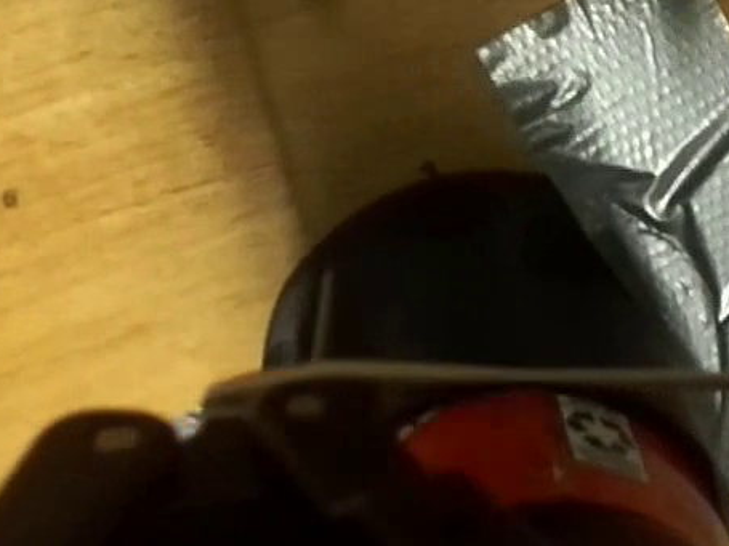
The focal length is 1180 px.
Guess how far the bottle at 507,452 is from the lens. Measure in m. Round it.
0.19 m
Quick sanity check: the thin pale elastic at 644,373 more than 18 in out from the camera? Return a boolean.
false
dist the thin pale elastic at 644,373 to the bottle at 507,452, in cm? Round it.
4 cm
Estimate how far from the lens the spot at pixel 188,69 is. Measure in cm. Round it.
25 cm
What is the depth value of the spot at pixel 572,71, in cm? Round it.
25 cm
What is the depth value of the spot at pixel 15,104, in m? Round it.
0.25 m
